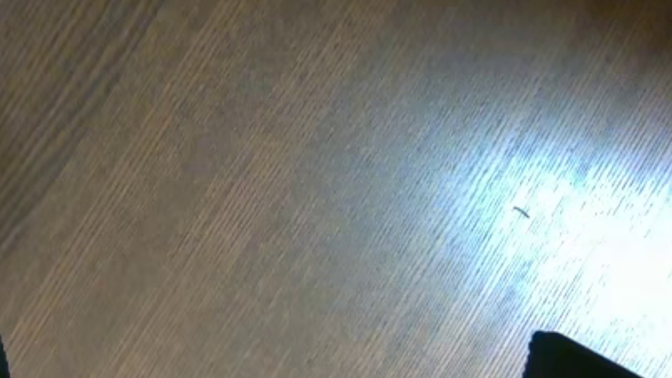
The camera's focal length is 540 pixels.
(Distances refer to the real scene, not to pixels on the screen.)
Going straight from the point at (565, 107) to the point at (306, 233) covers 15.6cm.
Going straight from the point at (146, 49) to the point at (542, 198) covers 22.5cm.
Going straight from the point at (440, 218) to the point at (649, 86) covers 13.7cm.
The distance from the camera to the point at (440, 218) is 30.1cm.
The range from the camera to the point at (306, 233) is 28.6cm.
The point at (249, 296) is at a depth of 28.4cm.
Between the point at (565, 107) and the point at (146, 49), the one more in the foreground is the point at (146, 49).
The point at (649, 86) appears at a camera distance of 31.9cm.
